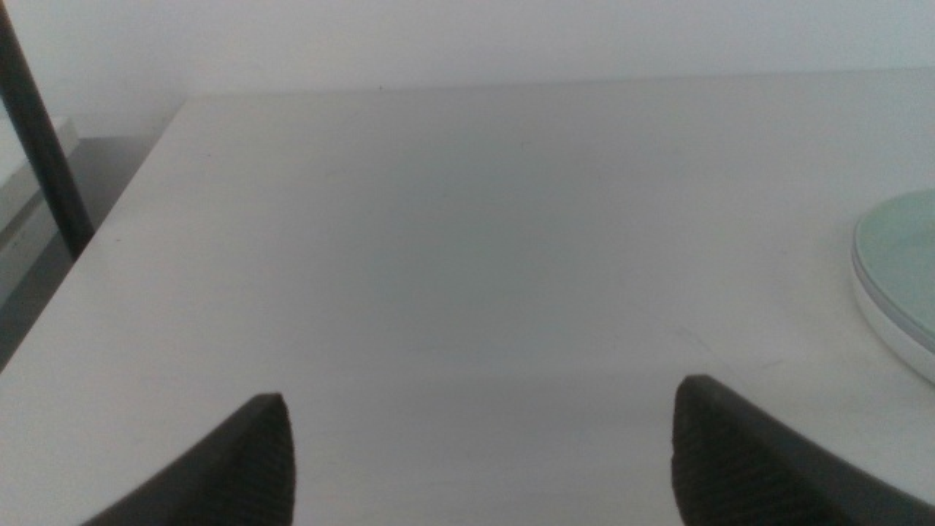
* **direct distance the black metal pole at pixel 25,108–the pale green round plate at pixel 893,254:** 502 mm
